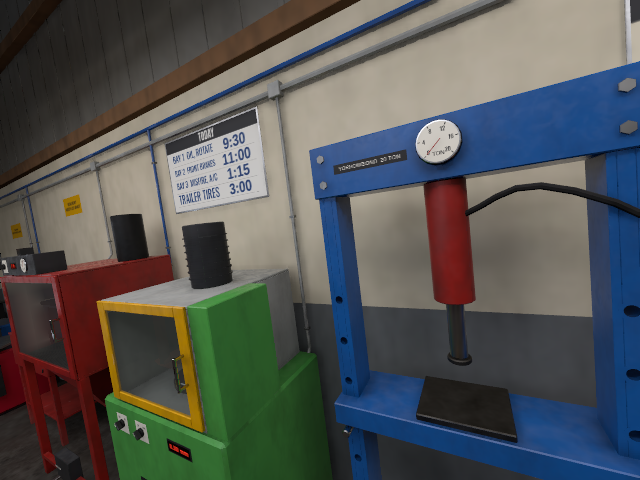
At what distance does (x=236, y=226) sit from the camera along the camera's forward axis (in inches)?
64.87

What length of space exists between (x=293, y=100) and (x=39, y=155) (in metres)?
3.306

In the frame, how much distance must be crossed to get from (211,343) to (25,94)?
4259 millimetres

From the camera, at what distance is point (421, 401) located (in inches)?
32.98

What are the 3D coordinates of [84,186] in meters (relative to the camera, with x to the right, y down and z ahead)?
(-2.113, -0.480, 2.472)

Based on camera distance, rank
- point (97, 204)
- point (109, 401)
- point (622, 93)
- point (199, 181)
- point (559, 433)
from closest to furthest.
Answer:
point (622, 93) → point (559, 433) → point (109, 401) → point (199, 181) → point (97, 204)

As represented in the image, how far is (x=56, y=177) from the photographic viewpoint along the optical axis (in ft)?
8.921

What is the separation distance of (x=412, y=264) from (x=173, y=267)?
5.481 ft

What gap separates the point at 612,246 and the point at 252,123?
1.480 meters

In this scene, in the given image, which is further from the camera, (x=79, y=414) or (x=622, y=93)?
(x=79, y=414)

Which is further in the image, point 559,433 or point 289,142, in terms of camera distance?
point 289,142

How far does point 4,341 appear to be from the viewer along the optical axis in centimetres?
284.2

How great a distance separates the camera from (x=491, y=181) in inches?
39.82

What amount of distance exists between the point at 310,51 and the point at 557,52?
92.4cm

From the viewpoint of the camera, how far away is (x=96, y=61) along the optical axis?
238.1 centimetres

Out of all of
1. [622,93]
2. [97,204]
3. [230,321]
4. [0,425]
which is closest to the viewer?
[622,93]

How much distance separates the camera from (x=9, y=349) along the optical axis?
2791mm

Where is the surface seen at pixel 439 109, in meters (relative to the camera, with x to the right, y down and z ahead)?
(0.461, -0.503, 1.062)

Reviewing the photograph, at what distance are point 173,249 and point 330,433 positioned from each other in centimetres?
155.3

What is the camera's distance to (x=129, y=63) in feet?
7.108

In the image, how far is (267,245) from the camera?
155.3cm

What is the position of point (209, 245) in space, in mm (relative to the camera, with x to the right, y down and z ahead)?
(-473, 24, 1181)

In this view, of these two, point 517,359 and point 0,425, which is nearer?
point 517,359
